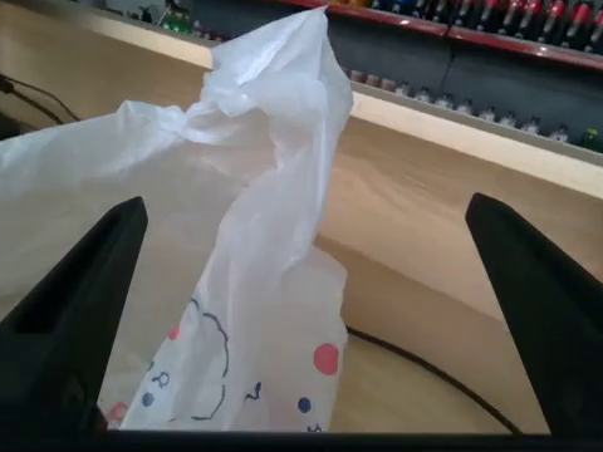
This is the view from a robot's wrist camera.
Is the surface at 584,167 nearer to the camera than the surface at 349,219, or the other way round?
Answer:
Weighing the surface at 349,219 against the surface at 584,167 for camera distance, the nearer is the surface at 584,167.
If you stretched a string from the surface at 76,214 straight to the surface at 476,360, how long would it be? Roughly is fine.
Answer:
The distance from the surface at 76,214 to the surface at 476,360 is 34 centimetres.
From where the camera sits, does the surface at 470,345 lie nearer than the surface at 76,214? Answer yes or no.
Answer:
no
